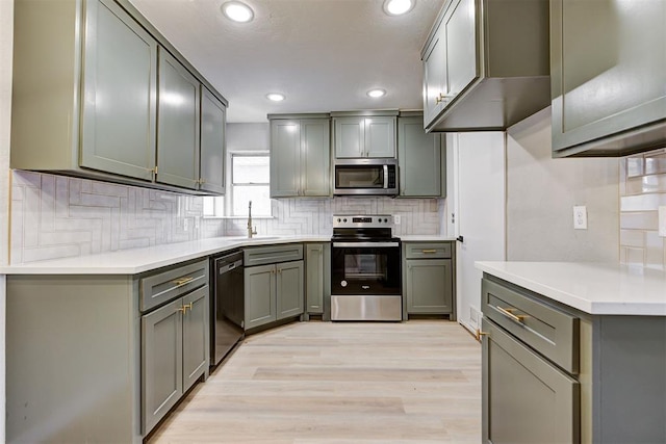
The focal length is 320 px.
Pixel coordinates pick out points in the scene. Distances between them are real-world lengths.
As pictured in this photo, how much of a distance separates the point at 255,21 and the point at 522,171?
1.93 meters

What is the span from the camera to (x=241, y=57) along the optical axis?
8.25 ft

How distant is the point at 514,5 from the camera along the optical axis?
1367 millimetres

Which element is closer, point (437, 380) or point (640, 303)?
point (640, 303)

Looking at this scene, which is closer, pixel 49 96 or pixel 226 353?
pixel 49 96

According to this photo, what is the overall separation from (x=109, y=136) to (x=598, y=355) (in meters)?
2.08

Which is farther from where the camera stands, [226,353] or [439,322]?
[439,322]

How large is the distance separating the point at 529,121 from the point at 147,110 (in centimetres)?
223

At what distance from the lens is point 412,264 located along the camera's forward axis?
11.2 feet

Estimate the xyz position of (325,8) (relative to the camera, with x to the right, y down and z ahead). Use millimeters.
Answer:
(-47, -1285, 1943)

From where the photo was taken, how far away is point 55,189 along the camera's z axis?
1.63 m

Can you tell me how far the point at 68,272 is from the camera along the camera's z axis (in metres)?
1.37

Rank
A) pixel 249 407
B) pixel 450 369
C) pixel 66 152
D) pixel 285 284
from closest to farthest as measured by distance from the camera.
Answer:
pixel 66 152, pixel 249 407, pixel 450 369, pixel 285 284

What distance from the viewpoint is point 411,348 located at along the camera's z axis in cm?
268

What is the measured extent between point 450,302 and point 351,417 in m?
2.00

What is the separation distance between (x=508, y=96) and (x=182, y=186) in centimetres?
212

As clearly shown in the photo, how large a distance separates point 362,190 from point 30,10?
112 inches

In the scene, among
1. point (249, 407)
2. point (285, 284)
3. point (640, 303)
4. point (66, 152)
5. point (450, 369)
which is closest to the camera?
point (640, 303)

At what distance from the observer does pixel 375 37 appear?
224 centimetres

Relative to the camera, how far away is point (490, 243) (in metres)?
2.48

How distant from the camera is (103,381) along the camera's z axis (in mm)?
1391

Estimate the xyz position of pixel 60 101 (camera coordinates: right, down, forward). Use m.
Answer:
(-1.18, -0.52, 1.40)

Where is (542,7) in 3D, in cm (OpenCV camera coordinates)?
(89, -91, 136)
